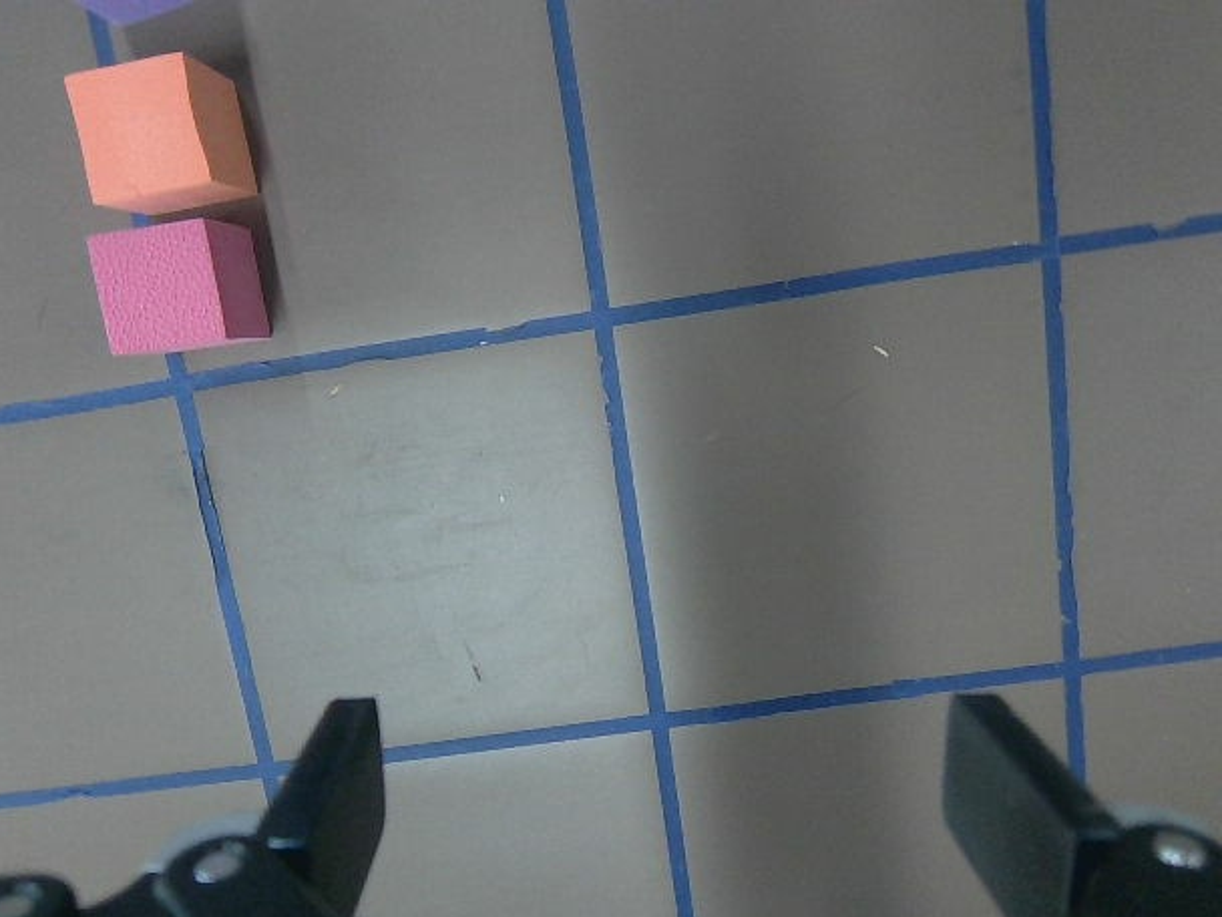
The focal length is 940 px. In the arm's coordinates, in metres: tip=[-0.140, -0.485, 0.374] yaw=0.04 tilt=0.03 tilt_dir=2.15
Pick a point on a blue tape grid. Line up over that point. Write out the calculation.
Blue tape grid: at (618, 401)
Spot straight below the gripper: (641, 429)
Offset right in the image ~ -0.012 m
Offset up in the image ~ 0.017 m
Image right, in the arm's axes = (cos(yaw), sin(yaw)) = (cos(0.04), sin(0.04)) = (0.999, 0.040)
Image up, in the arm's axes = (-sin(yaw), cos(yaw)) = (-0.040, 0.999)
Move = offset right * image right + offset up * image up = -0.012 * (0.999, 0.040) + 0.017 * (-0.040, 0.999) = (-0.013, 0.017) m
Goal = tip + move = (-0.140, -0.485) + (-0.013, 0.017) = (-0.153, -0.468) m
Length of the move = sqrt((-0.013)**2 + 0.017**2) = 0.021 m
Already lined up (within 0.02 m)? 0.021 >= 0.02, so no
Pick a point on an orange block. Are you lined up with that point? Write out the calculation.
Orange block: at (159, 133)
Spot straight below the gripper: (641, 429)
Offset right in the image ~ -0.229 m
Offset up in the image ~ 0.154 m
Image right, in the arm's axes = (cos(yaw), sin(yaw)) = (cos(0.04), sin(0.04)) = (0.999, 0.040)
Image up, in the arm's axes = (-sin(yaw), cos(yaw)) = (-0.040, 0.999)
Move = offset right * image right + offset up * image up = -0.229 * (0.999, 0.040) + 0.154 * (-0.040, 0.999) = (-0.235, 0.145) m
Goal = tip + move = (-0.140, -0.485) + (-0.235, 0.145) = (-0.375, -0.340) m
Length of the move = sqrt((-0.235)**2 + 0.145**2) = 0.276 m
Lined up (within 0.02 m)? 0.276 >= 0.02, so no
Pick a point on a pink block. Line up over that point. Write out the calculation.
Pink block: at (177, 286)
Spot straight below the gripper: (641, 429)
Offset right in the image ~ -0.226 m
Offset up in the image ~ 0.082 m
Image right, in the arm's axes = (cos(yaw), sin(yaw)) = (cos(0.04), sin(0.04)) = (0.999, 0.040)
Image up, in the arm's axes = (-sin(yaw), cos(yaw)) = (-0.040, 0.999)
Move = offset right * image right + offset up * image up = -0.226 * (0.999, 0.040) + 0.082 * (-0.040, 0.999) = (-0.229, 0.073) m
Goal = tip + move = (-0.140, -0.485) + (-0.229, 0.073) = (-0.369, -0.412) m
Length of the move = sqrt((-0.229)**2 + 0.073**2) = 0.240 m
Already lined up (within 0.02 m)? 0.240 >= 0.02, so no
